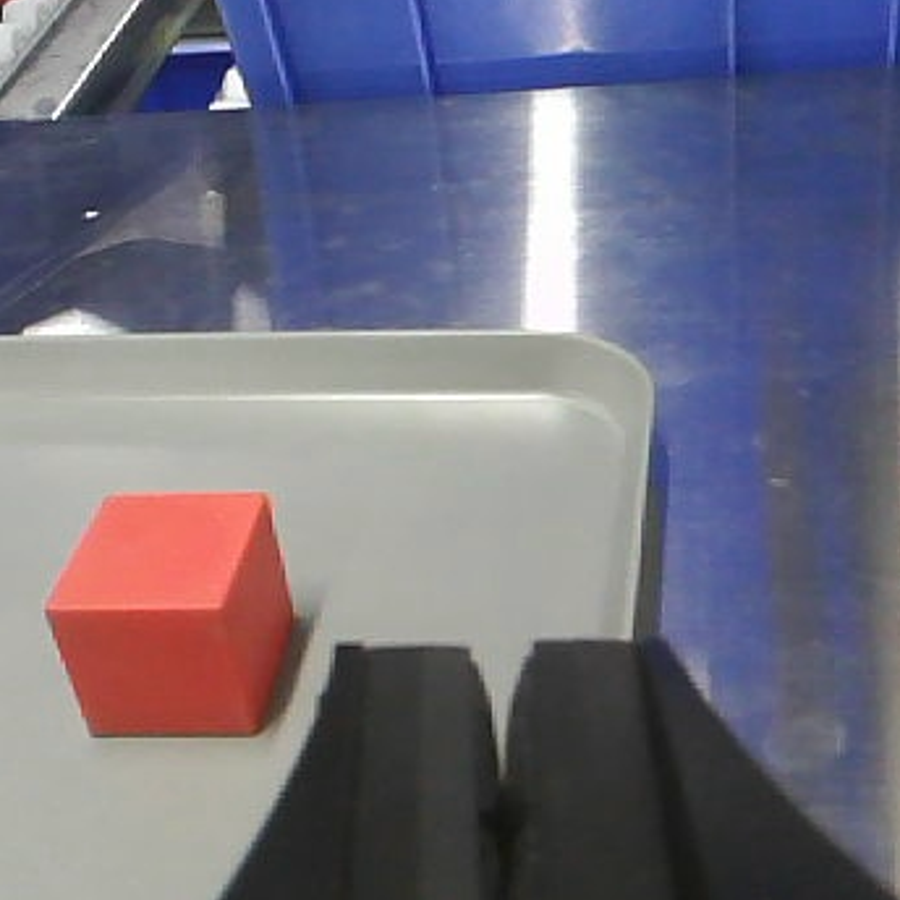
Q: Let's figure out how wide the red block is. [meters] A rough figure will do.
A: about 0.05 m
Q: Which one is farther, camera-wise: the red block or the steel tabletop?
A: the steel tabletop
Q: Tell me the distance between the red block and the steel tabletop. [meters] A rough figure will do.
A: about 0.21 m
